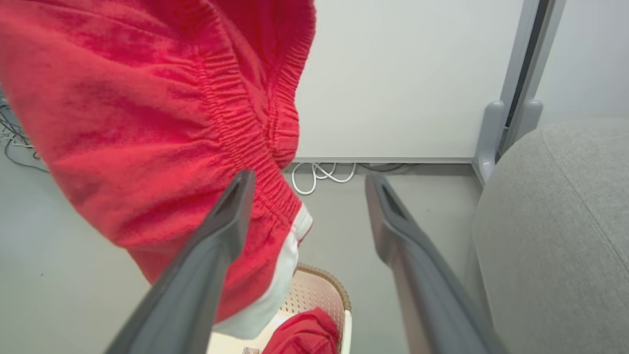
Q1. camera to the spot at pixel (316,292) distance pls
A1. 18.8 inches

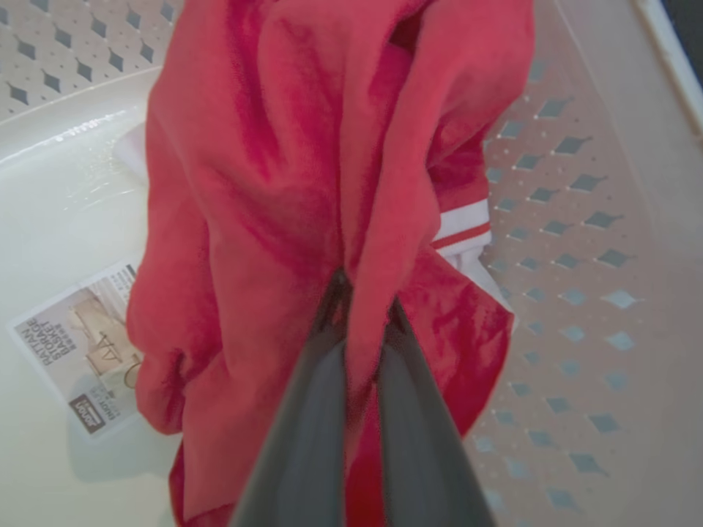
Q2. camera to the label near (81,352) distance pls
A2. 6.2 inches

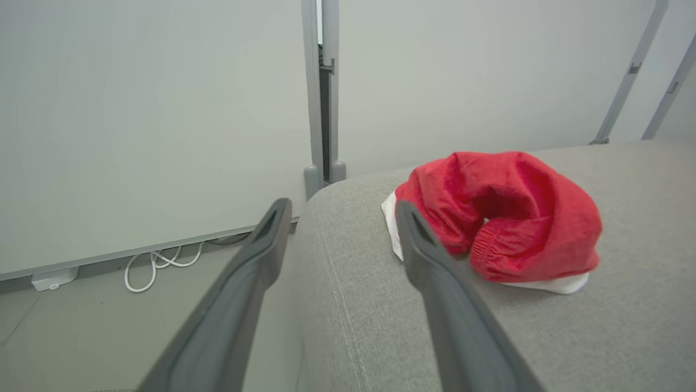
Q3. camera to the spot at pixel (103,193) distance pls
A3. 23.0 inches

